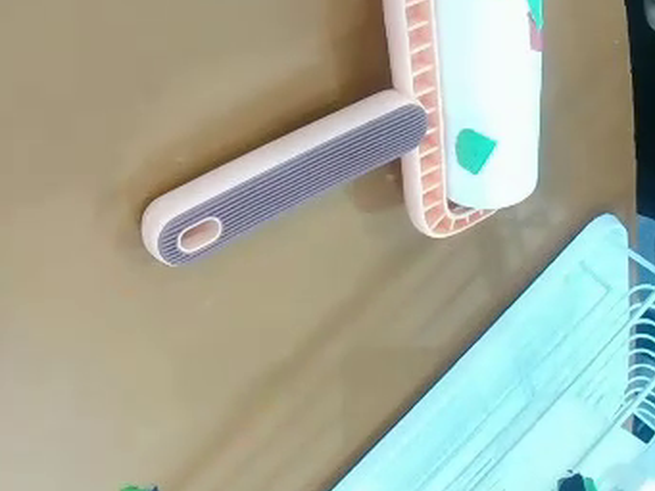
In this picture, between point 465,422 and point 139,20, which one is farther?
point 465,422

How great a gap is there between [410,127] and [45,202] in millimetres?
139

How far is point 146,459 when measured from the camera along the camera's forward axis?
11.63 inches

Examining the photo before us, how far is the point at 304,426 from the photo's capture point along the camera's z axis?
35.8 centimetres

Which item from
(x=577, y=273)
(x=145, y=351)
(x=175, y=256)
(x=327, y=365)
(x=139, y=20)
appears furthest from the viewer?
(x=577, y=273)

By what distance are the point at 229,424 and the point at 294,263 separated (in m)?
0.086

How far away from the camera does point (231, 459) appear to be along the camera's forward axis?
333 millimetres

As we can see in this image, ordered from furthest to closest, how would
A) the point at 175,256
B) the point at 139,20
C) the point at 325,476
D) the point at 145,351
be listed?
the point at 325,476 > the point at 145,351 > the point at 175,256 > the point at 139,20

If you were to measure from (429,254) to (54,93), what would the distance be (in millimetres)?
214

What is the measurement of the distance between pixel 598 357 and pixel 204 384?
1.107ft

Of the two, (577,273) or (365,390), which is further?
(577,273)

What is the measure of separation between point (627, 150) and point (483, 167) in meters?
0.211

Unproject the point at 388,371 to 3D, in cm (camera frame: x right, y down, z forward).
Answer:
(3.4, 7.0, 38.4)

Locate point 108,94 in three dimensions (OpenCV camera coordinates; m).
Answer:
(-0.069, -0.049, 0.211)

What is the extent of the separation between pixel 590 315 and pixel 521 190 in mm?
221

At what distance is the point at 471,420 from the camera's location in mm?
456

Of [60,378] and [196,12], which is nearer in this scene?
[196,12]

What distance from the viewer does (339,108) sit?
0.274 m

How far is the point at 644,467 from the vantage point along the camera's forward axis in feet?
1.106

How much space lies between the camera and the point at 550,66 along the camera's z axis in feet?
1.135

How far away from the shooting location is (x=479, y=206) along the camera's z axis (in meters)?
0.301

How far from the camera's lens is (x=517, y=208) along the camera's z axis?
0.389 meters

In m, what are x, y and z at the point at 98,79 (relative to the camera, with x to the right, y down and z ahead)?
(-0.071, -0.053, 0.207)
